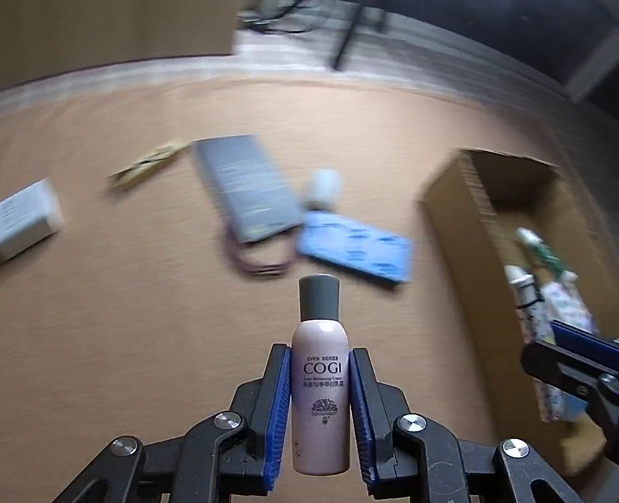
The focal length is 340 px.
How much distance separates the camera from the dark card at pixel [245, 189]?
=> 9.3 inches.
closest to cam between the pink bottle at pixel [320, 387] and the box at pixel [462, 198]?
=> The pink bottle.
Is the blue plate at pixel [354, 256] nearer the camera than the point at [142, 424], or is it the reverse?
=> The point at [142, 424].
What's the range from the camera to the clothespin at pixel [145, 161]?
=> 8.4 inches.
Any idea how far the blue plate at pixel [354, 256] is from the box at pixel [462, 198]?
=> 3.7 inches.
